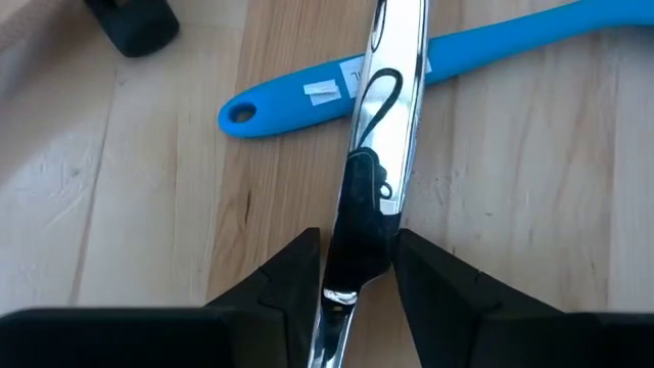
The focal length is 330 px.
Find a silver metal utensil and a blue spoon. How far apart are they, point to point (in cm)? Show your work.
Silver metal utensil: pixel (391, 85), depth ≈ 9.4 cm
Blue spoon: pixel (302, 98), depth ≈ 9.8 cm
Gap in the image plane ≈ 2.6 cm
Depth gap = 9.8 − 9.4 = 0.4 cm
Distance = √(gap in the image plane² + depth gap²) = √(2.6² + 0.4²) = 2.6 cm
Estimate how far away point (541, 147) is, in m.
0.107
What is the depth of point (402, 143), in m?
0.094
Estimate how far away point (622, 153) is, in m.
0.107
